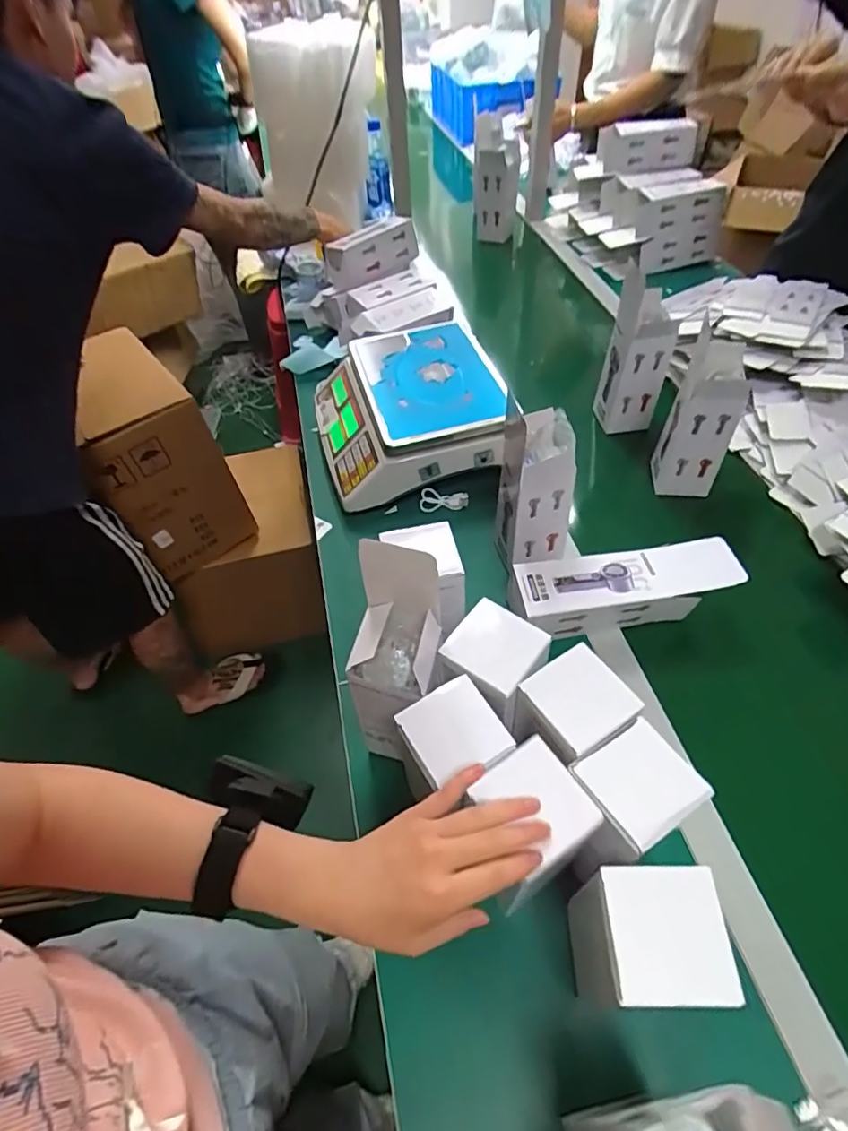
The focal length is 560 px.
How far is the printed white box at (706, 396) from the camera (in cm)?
74.8
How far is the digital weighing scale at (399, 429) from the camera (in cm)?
85.7
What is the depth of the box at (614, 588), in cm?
64.7
